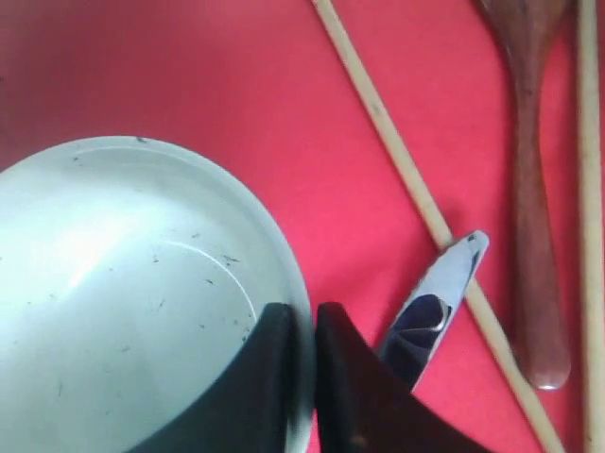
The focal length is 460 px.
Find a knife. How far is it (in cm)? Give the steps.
Position in the image: (440, 292)
Opposite edges: (412, 292), (455, 315)
Size in pixels = √((455 - 412)² + (315 - 292)²) = 49 px
Actual size ≈ 1.6 cm
Distance = focal length · actual size / size in pixels = 460 · 1.6 / 49 = 15.0 cm
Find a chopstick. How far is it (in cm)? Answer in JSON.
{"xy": [397, 150], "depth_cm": 17.8}
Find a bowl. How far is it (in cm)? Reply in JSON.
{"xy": [112, 282], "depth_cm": 13.9}
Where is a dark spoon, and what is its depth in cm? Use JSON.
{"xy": [528, 190], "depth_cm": 16.7}
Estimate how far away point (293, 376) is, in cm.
9.9
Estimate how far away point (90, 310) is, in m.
0.14
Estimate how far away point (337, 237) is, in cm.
17.6
